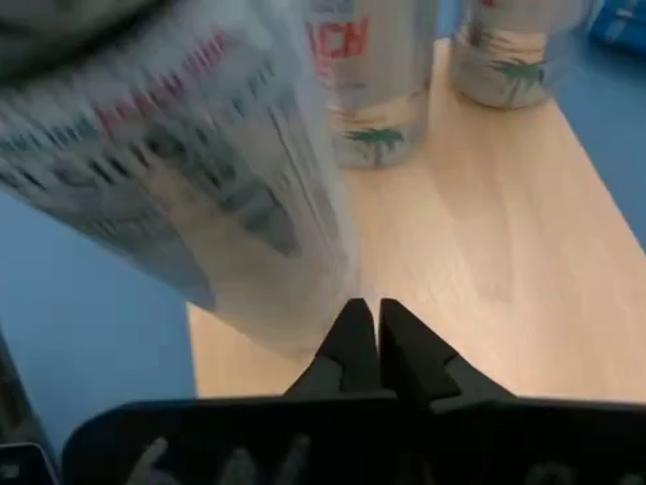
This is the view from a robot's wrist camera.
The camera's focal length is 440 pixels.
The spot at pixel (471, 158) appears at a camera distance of twenty centimetres.
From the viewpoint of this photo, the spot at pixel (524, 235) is eighteen centimetres away.
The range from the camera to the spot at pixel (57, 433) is twenty-three centimetres.
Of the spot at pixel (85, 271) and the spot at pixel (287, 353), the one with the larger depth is the spot at pixel (85, 271).
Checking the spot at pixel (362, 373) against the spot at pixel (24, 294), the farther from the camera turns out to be the spot at pixel (24, 294).
